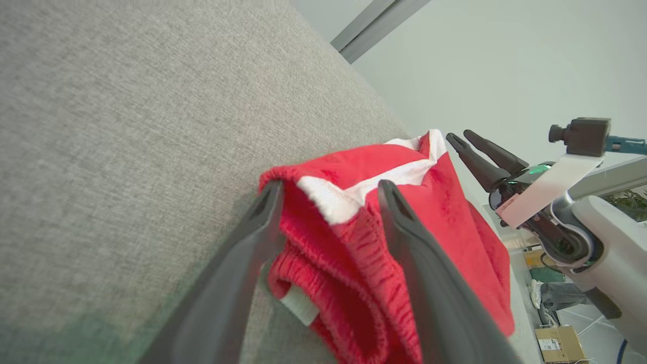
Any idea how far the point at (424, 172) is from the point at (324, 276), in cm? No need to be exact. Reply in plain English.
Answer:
As the crow flies, the point at (424, 172) to the point at (324, 276) is 18 centimetres.
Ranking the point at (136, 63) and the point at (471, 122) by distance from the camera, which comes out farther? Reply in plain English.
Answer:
Depth comparison of the point at (136, 63) and the point at (471, 122): the farther is the point at (471, 122).
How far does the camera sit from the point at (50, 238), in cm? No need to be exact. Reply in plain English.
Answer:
The image puts the point at (50, 238) at a depth of 7 centimetres.
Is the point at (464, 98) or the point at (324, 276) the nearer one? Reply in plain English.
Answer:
Between the point at (324, 276) and the point at (464, 98), the nearer to the camera turns out to be the point at (324, 276).
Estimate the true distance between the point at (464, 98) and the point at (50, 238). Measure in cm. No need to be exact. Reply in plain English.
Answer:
The estimated distance from the point at (50, 238) to the point at (464, 98) is 80 centimetres.
